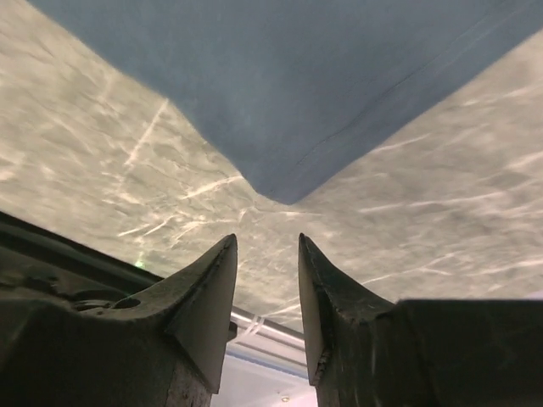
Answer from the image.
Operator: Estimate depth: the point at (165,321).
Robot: 6.2 centimetres
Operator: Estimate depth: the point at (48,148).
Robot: 16.1 centimetres
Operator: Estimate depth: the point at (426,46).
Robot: 13.2 centimetres
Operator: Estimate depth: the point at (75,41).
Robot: 12.7 centimetres
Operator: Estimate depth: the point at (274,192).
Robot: 18.7 centimetres
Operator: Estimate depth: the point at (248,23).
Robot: 12.5 centimetres
